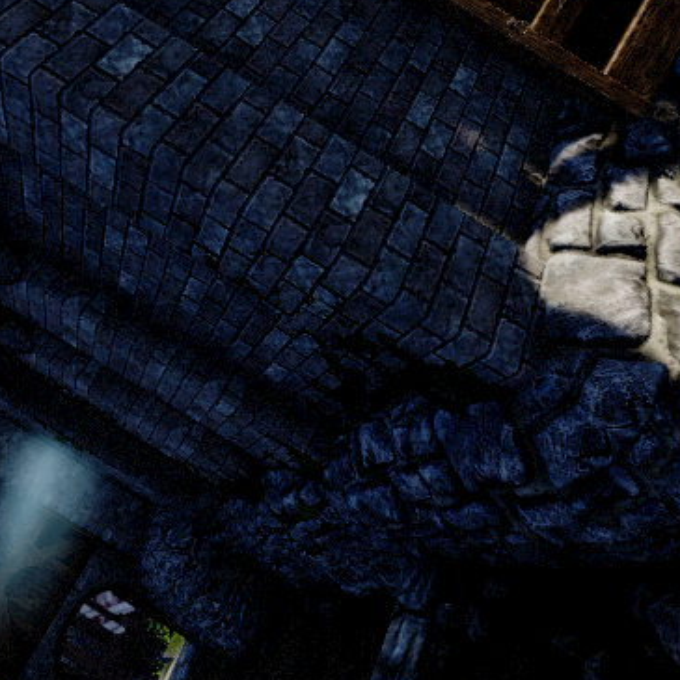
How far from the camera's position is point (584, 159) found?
4246 millimetres

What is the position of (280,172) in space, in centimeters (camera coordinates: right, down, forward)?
(-33, -92, 315)

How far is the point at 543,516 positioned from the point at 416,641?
1872 millimetres

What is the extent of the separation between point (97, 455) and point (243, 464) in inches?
167

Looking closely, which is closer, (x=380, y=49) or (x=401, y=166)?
(x=401, y=166)

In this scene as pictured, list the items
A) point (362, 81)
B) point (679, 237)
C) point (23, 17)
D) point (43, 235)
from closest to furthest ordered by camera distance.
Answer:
point (23, 17) < point (679, 237) < point (362, 81) < point (43, 235)

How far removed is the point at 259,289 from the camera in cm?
363

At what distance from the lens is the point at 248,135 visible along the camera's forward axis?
124 inches

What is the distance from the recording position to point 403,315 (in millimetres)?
3267

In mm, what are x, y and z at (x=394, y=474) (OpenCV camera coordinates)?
(386, 982, 4837)

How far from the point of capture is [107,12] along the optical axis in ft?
10.1

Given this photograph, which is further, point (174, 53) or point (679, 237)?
point (679, 237)

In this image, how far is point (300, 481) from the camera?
21.3ft

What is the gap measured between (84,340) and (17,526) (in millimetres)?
8913

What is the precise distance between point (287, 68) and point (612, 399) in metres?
2.79

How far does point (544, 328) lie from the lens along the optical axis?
3473 mm

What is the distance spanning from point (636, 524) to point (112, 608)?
26580mm

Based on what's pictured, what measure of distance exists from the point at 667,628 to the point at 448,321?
173 cm

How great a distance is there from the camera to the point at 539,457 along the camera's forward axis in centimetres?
352

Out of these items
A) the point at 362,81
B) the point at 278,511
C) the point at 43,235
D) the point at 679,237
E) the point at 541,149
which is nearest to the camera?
the point at 679,237

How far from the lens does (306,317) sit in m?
3.69

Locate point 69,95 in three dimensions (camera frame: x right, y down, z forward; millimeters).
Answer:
(-1397, -1254, 2805)

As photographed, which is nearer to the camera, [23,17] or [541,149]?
[23,17]
